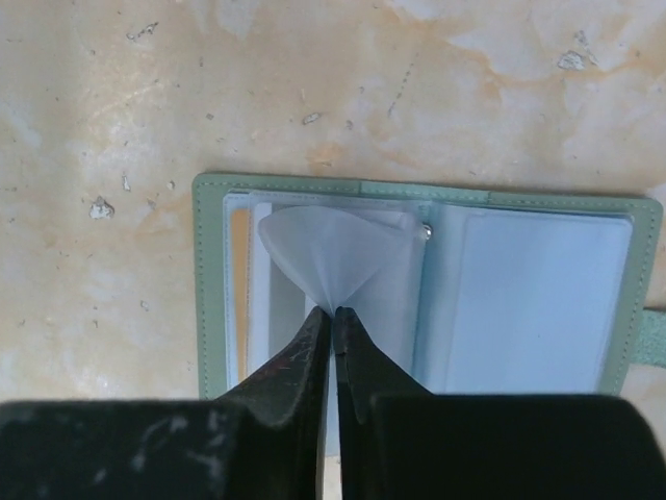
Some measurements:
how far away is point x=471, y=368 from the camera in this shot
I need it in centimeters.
16.1 centimeters.
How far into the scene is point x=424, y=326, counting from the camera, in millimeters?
163 millimeters.
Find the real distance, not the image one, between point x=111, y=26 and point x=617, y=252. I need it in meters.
0.184 meters.
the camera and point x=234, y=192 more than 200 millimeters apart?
No.
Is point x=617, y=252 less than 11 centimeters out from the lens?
No.
